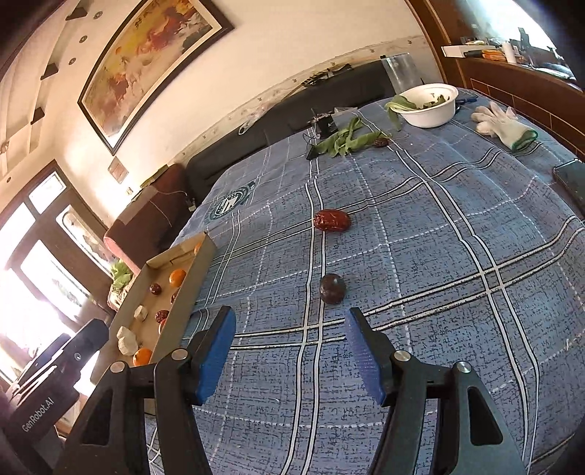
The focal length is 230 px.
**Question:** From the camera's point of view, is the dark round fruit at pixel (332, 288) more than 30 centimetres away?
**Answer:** No.

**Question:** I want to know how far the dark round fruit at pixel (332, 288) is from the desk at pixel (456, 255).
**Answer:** 11 centimetres.

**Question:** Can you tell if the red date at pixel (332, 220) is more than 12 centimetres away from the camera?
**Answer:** Yes.

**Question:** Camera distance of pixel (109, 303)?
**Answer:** 213 centimetres.

